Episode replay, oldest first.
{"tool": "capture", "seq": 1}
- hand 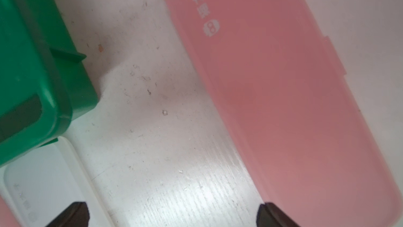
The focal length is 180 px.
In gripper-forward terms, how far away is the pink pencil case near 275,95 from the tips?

approximately 6.7 centimeters

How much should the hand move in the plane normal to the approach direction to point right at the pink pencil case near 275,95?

right 7.4 centimeters, then up 3.6 centimeters

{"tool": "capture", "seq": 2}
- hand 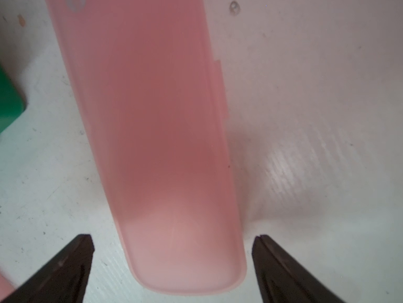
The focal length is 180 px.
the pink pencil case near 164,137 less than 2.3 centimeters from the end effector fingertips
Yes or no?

no

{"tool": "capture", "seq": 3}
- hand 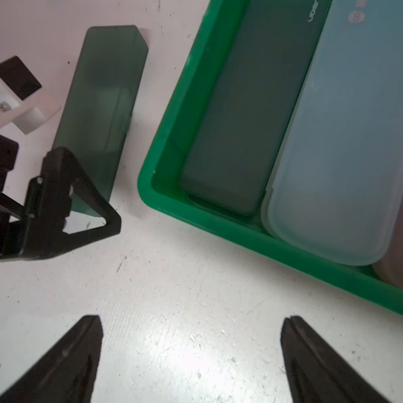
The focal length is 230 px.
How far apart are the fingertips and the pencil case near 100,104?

approximately 23.4 centimeters

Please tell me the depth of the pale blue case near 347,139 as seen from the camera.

approximately 16.8 centimeters

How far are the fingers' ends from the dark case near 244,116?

approximately 15.7 centimeters

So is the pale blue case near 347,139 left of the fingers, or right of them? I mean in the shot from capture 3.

right

